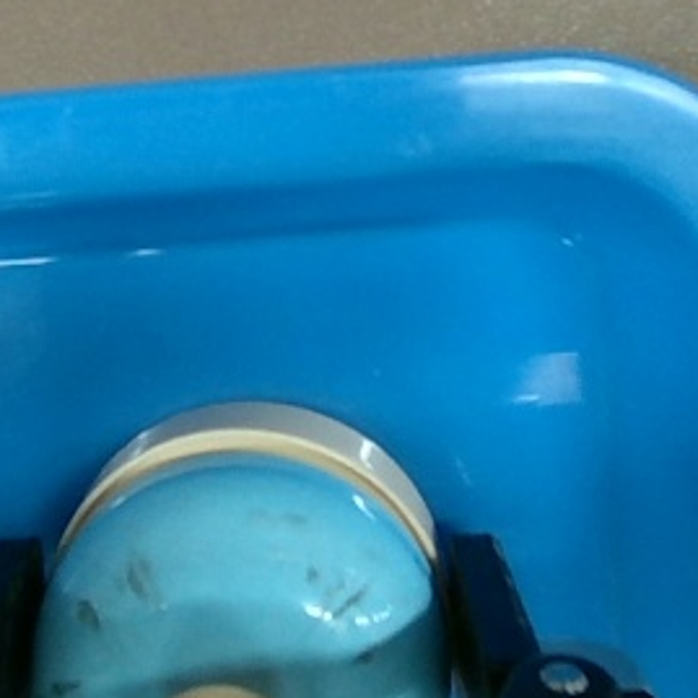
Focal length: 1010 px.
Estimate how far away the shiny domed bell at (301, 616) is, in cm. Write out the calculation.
Real span ≈ 5.5 cm
Endpoints: (40, 616), (445, 616)
Span in the image = 445 - 40 = 405 px
Distance from the camera = focal length · real span / span in the image = 1010 · 5.5 / 405 = 13.7 cm
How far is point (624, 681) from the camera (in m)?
0.158
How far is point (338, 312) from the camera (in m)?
0.158
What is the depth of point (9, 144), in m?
0.125
